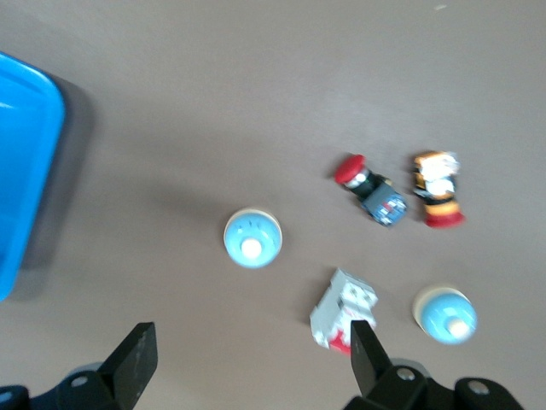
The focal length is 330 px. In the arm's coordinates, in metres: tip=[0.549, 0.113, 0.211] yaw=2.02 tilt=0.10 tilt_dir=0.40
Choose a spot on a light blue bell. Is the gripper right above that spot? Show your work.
Light blue bell: pixel (252, 238)
Going straight down, the gripper lands at: (263, 229)
Error right in the image: about -0.010 m
Error up in the image: about -0.007 m
Image right, in the arm's axes = (cos(yaw), sin(yaw)) = (cos(2.02), sin(2.02)) = (-0.434, 0.901)
Image up, in the arm's axes = (-sin(yaw), cos(yaw)) = (-0.901, -0.434)
Move = error right * image right + error up * image up = -0.010 * (-0.434, 0.901) + (-0.007) * (-0.901, -0.434) = (0.011, -0.006) m
New position = tip + move = (0.549, 0.113) + (0.011, -0.006) = (0.560, 0.107) m
Length of the move = sqrt(0.011^2 + (-0.006)^2) = 0.013 m
Lined up (within 0.02 m)? 0.013 < 0.02, so yes
